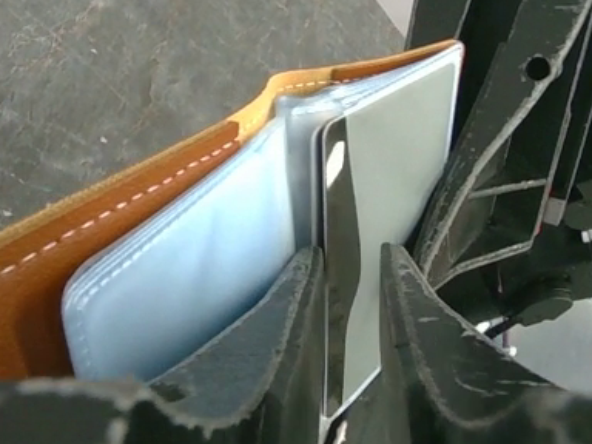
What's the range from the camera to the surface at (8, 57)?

Approximately 350 mm.

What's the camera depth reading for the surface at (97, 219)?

Approximately 104 mm.

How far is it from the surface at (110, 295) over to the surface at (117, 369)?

Approximately 12 mm.

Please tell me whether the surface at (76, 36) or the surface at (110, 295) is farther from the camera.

The surface at (76, 36).

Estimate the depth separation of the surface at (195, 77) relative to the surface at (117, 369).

Approximately 339 mm.

